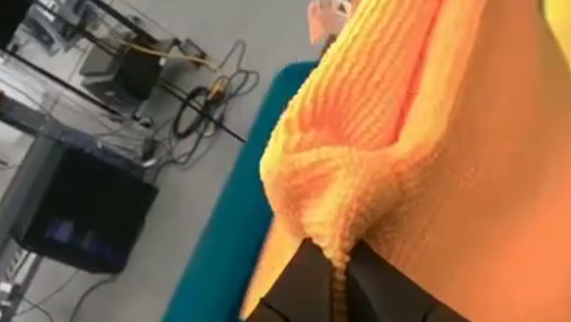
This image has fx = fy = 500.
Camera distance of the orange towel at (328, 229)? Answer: Approximately 0.09 metres
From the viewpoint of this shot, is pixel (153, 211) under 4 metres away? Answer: Yes
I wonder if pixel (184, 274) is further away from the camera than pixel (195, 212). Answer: No
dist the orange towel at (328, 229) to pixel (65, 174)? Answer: Approximately 2.59 metres
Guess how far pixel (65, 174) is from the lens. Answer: Approximately 2.44 metres
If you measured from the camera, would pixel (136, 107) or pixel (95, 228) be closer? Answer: Pixel (95, 228)
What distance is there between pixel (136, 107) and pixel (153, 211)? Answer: Approximately 0.75 metres
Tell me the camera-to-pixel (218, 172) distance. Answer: Approximately 2.27 metres
